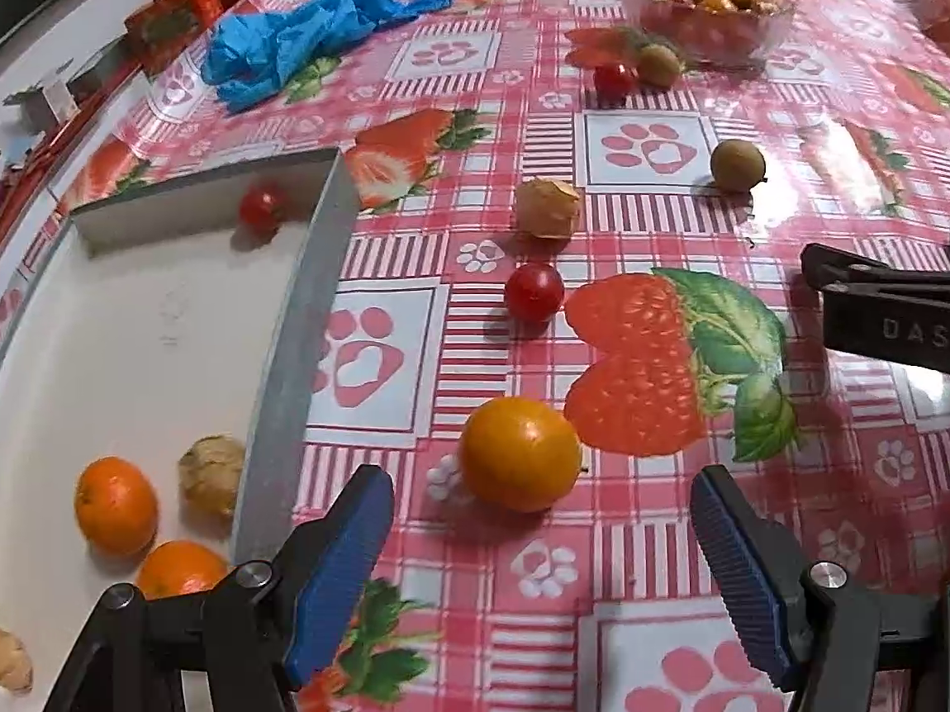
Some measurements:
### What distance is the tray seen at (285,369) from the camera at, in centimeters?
15.6 centimeters.

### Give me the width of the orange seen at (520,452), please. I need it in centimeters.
3.4 centimeters.

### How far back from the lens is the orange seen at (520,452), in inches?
5.2 inches.

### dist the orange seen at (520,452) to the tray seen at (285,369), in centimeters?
8.6 centimeters.

